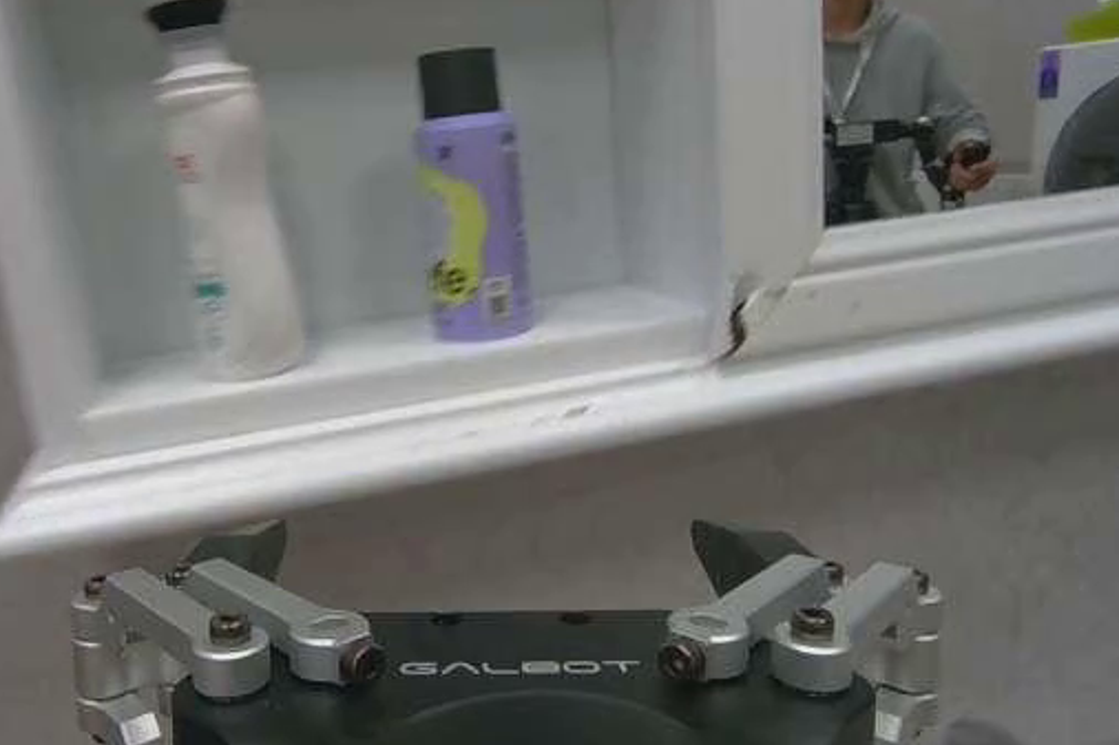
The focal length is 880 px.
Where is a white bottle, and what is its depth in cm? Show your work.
Location: (226, 202)
Edges: (180, 196), (269, 179)
Size in the image = √((269 - 180)² + (196 - 179)²) = 91 px
Real size ≈ 3.7 cm
Distance from the camera = focal length × real size / size in the image = 880 × 3.7 / 91 = 35.8 cm
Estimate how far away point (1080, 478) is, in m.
0.602
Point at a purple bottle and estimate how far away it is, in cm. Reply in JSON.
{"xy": [469, 202], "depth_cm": 38.3}
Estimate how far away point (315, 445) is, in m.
0.355
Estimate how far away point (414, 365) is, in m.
0.370
